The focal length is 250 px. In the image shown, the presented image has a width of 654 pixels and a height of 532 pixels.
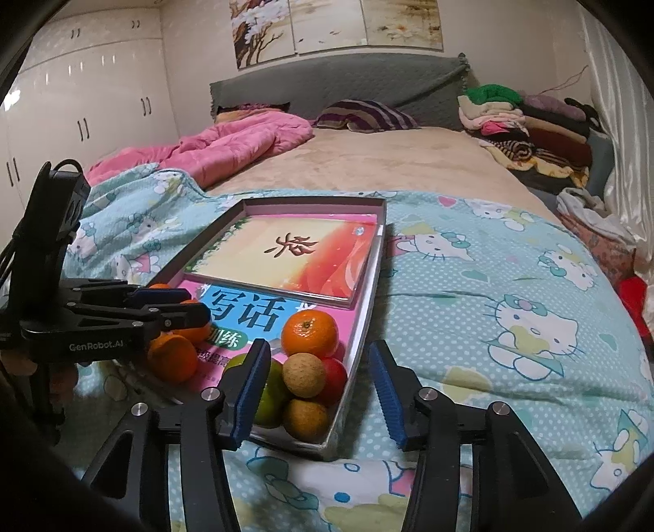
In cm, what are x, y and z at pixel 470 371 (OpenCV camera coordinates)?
(9.6, 5.9, 13.6)

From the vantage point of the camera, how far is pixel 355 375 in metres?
0.147

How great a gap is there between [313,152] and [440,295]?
29.55 inches

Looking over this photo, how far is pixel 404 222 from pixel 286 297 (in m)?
0.197

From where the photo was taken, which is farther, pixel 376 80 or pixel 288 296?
pixel 376 80

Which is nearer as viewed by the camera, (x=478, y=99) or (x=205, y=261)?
(x=205, y=261)

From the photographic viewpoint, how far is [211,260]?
281 millimetres

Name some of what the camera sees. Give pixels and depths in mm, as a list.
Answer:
- tan fruit [304, 375]: 120 mm

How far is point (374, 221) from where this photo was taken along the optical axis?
0.312 m

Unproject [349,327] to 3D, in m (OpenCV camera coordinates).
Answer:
(0.021, 0.037, 0.197)

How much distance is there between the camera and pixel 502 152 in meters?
0.962

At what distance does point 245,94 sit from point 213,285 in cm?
220.8

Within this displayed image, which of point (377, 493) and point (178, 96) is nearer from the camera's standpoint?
point (377, 493)

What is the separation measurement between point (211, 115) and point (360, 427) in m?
2.572

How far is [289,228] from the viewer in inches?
12.53

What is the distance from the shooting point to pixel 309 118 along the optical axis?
5.533ft

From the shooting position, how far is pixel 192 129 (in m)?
2.136

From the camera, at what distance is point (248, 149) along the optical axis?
28.24 inches
